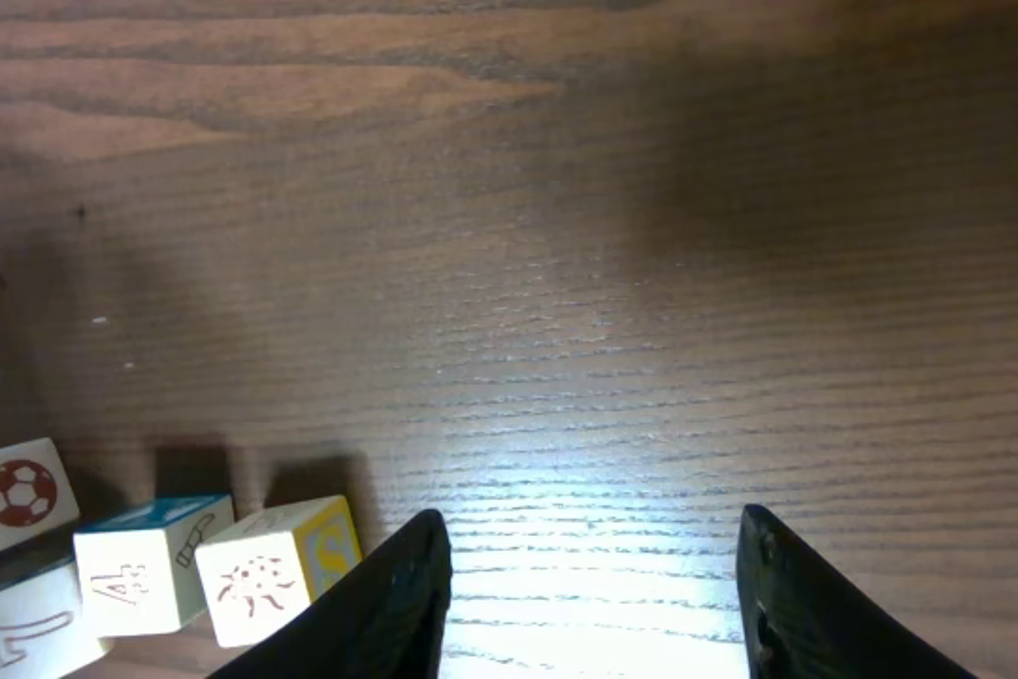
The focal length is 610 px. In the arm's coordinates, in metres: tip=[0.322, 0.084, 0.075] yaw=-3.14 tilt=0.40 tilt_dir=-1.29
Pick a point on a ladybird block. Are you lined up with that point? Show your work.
Ladybird block: pixel (29, 493)
Going straight down, the gripper lands at: (618, 442)
Error right in the image ≈ -0.186 m
Error up in the image ≈ -0.022 m
Image right, in the arm's axes = (cos(yaw), sin(yaw)) = (cos(-3.14), sin(-3.14)) = (-1.000, -0.002)
Image up, in the arm's axes = (-sin(yaw), cos(yaw)) = (0.002, -1.000)
Move = error right * image right + error up * image up = -0.186 * (-1.000, -0.002) + (-0.022) * (0.002, -1.000) = (0.186, 0.022) m
Target = tip + move = (0.322, 0.084) + (0.186, 0.022) = (0.508, 0.106) m
Length of the move = sqrt(0.186^2 + 0.022^2) = 0.187 m
Lined up (within 0.02 m)? 0.187 >= 0.02, so no
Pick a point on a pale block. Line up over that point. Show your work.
Pale block: pixel (279, 557)
Going straight down, the gripper lands at: (618, 442)
Error right in the image ≈ -0.089 m
Error up in the image ≈ -0.030 m
Image right, in the arm's axes = (cos(yaw), sin(yaw)) = (cos(-3.14), sin(-3.14)) = (-1.000, -0.002)
Image up, in the arm's axes = (-sin(yaw), cos(yaw)) = (0.002, -1.000)
Move = error right * image right + error up * image up = -0.089 * (-1.000, -0.002) + (-0.030) * (0.002, -1.000) = (0.089, 0.030) m
Target = tip + move = (0.322, 0.084) + (0.089, 0.030) = (0.411, 0.114) m
Length of the move = sqrt(0.089^2 + 0.030^2) = 0.094 m
Lined up to begin with (within 0.02 m)? 0.094 >= 0.02, so no
